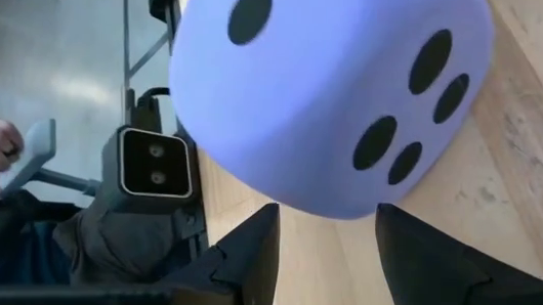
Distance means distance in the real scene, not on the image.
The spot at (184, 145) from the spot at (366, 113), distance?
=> 16.2 cm.
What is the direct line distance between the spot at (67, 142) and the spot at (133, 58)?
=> 102.2 cm.
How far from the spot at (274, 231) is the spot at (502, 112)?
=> 9.5 cm.
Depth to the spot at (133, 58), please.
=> 220.0 cm.
